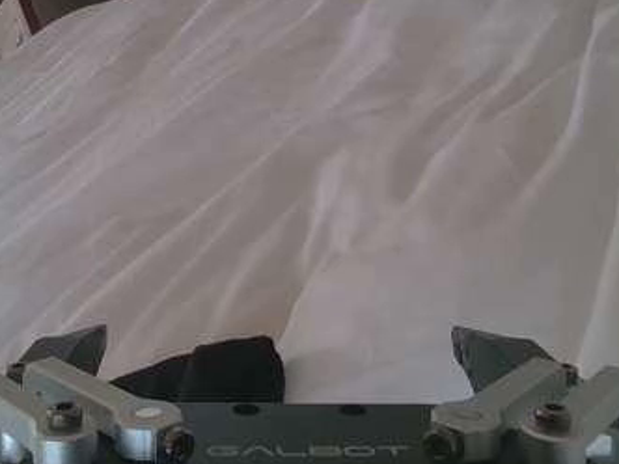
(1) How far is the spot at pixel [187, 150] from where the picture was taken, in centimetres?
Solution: 56.1 cm.
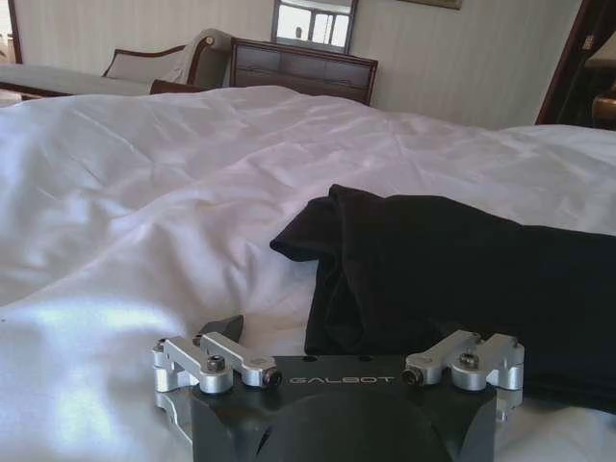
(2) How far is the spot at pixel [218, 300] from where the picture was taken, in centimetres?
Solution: 20.4 cm.
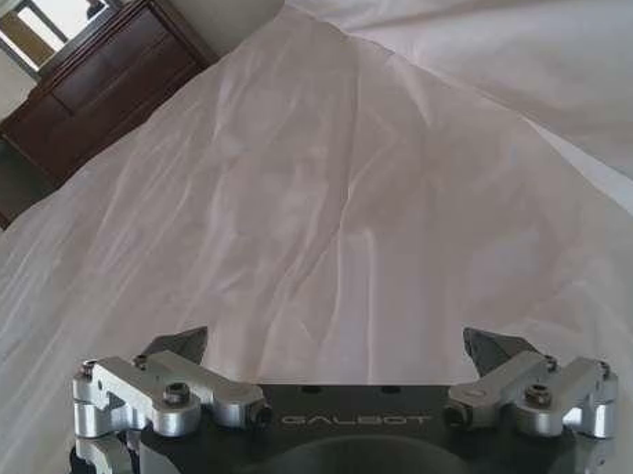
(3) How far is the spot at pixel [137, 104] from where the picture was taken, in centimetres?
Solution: 294.6 cm.
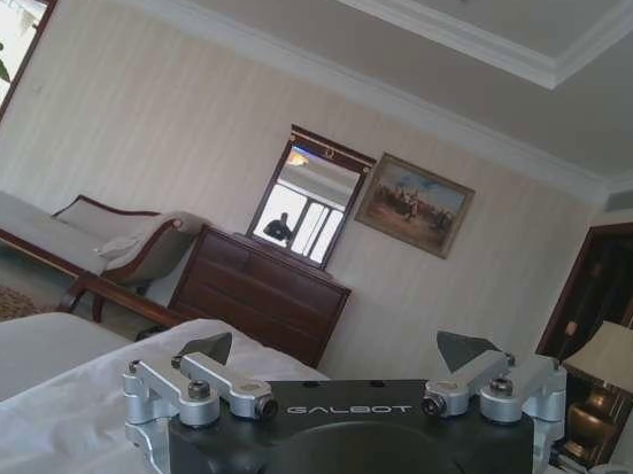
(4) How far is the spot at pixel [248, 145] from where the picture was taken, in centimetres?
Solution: 371.6 cm.
